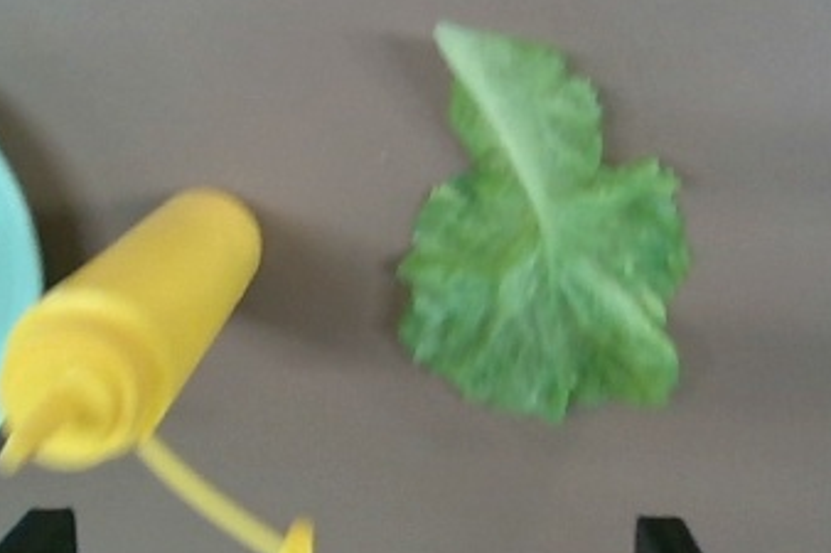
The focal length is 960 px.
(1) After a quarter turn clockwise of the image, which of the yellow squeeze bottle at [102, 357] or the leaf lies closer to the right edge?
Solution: the leaf
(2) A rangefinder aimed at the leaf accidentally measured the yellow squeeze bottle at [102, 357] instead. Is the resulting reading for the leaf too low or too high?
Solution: too low
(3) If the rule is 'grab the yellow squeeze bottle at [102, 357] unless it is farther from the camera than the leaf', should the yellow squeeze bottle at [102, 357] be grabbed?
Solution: yes
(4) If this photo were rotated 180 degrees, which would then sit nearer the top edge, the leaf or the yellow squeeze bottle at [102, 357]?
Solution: the yellow squeeze bottle
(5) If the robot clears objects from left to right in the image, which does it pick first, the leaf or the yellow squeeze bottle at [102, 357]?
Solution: the yellow squeeze bottle
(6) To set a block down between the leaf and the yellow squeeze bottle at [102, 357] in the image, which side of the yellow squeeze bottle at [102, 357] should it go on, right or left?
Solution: right
